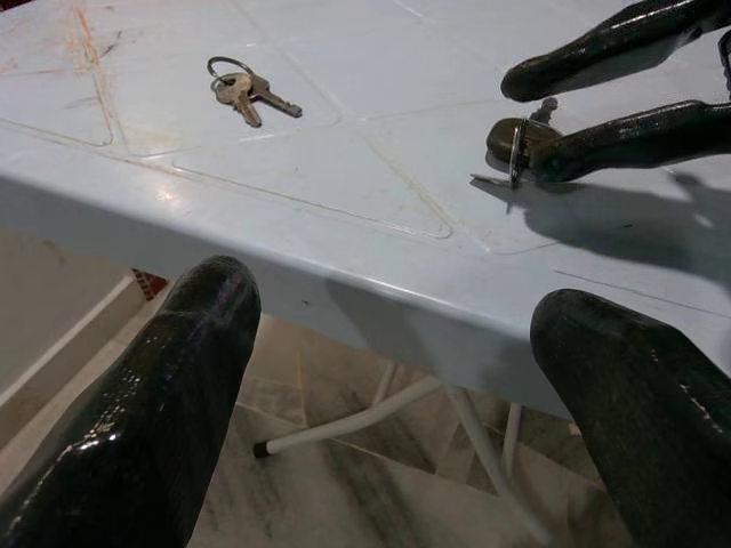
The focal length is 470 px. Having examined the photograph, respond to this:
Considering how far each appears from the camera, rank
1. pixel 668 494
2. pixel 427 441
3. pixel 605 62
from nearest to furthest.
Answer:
pixel 668 494
pixel 605 62
pixel 427 441

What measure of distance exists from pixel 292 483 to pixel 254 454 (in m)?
0.090

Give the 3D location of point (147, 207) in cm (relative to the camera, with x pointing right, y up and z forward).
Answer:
(-9.5, 2.9, 20.3)

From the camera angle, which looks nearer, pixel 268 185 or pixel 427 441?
pixel 268 185

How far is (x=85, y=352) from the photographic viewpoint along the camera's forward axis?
94.6 centimetres

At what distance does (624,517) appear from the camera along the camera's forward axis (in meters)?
0.071

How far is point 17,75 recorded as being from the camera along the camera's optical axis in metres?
0.290

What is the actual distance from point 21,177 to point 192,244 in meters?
0.099

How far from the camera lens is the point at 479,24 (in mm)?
330

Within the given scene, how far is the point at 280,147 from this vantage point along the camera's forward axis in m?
0.229

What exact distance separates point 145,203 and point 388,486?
77.3cm

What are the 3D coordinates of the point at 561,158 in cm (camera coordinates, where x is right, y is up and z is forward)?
(7.0, 4.2, 16.8)

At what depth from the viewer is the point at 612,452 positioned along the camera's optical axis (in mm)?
73

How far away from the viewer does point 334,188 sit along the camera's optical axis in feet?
0.680

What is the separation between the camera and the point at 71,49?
31.5 cm

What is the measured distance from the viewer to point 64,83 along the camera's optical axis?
11.07 inches

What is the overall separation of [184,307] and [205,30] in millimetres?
322

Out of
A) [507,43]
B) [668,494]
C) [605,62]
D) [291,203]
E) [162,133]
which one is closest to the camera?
[668,494]

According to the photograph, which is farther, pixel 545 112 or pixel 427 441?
pixel 427 441

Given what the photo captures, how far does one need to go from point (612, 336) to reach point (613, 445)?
0.056 feet

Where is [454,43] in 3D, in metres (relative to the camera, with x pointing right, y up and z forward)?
(0.058, 0.152, 0.308)

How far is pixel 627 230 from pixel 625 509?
0.142 metres
